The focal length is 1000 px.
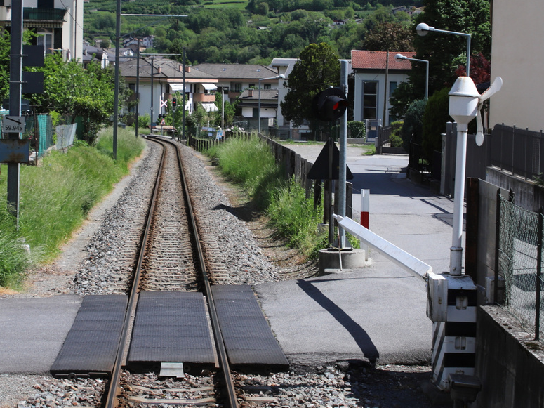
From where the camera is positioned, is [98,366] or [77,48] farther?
[77,48]

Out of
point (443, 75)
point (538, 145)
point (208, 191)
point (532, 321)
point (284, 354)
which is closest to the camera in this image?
point (532, 321)

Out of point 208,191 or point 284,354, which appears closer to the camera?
point 284,354

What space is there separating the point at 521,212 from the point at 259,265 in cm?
940

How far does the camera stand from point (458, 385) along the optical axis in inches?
345

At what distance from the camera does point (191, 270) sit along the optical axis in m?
17.2

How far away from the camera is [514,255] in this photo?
8781 millimetres

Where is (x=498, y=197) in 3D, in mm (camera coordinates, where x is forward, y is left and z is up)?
(9179, -2043, 61)

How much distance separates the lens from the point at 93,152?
43324 mm

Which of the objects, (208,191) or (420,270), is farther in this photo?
(208,191)

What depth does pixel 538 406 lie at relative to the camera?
729cm

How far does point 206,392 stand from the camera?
30.8 feet

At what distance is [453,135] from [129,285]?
17299 millimetres

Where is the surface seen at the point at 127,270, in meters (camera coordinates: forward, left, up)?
(16.84, 2.43, -1.12)

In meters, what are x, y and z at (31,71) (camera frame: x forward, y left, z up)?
(19.06, 4.62, 2.55)

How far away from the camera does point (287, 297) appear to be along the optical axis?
46.0 ft

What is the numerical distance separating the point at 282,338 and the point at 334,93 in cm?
514

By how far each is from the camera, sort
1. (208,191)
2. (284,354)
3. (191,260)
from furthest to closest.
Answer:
(208,191), (191,260), (284,354)

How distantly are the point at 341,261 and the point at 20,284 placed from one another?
16.4 feet

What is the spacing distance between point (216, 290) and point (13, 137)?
5.01 meters

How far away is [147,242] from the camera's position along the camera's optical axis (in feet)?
66.3

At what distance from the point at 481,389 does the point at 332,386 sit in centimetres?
148

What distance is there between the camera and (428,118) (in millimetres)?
35963
